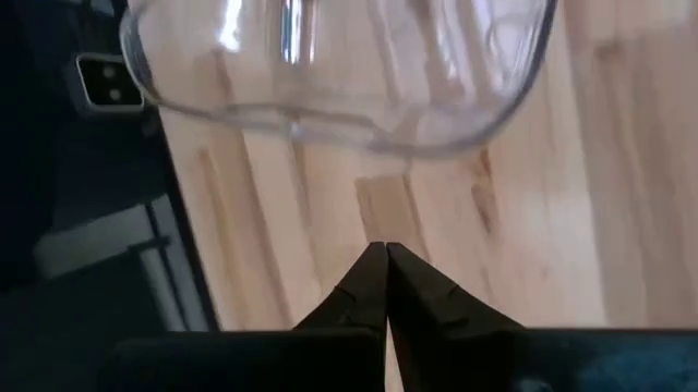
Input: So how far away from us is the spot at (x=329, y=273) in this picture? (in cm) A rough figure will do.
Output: The spot at (x=329, y=273) sits about 27 centimeters away.
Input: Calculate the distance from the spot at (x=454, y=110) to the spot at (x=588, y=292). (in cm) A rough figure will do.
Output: Looks like 12 centimeters.
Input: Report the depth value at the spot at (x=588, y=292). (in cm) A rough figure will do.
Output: Somewhere near 19 centimeters.
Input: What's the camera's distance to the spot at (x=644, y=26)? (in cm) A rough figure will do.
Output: About 15 centimeters.
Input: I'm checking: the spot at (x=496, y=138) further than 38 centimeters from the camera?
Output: No
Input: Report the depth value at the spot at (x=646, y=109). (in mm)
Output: That's 158 millimeters.
